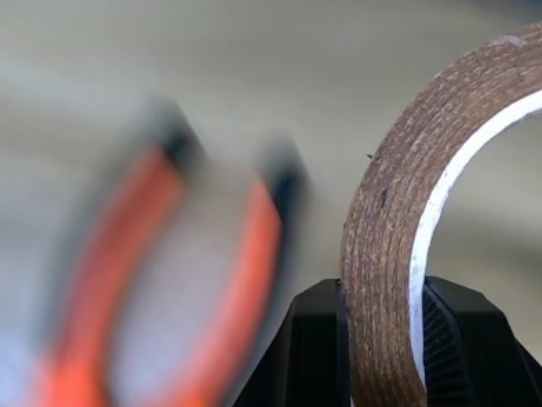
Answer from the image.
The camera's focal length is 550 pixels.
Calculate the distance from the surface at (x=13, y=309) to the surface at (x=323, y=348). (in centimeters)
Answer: 12.3 cm.
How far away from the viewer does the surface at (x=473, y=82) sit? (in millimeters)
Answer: 99 mm.
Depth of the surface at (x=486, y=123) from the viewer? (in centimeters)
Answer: 9.7 cm.
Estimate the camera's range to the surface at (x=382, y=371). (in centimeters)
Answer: 8.6 cm.
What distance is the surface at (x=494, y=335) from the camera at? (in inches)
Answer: 2.7 in.
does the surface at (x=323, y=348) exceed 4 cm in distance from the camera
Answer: Yep.
